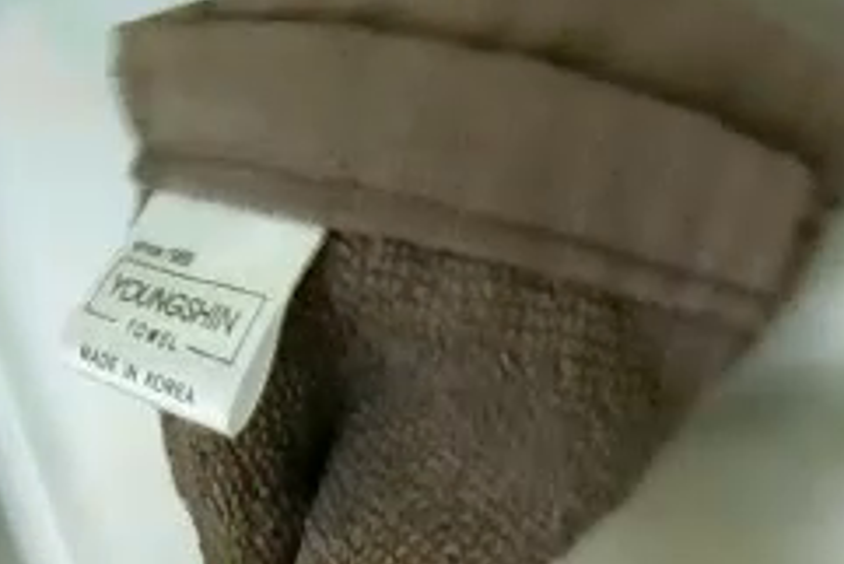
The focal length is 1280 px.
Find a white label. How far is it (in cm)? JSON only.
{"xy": [176, 324], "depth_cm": 12.2}
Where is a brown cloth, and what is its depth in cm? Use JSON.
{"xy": [572, 159], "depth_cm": 11.2}
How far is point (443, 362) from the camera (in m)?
0.117
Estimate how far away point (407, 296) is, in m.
0.118
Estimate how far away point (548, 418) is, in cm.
11.5
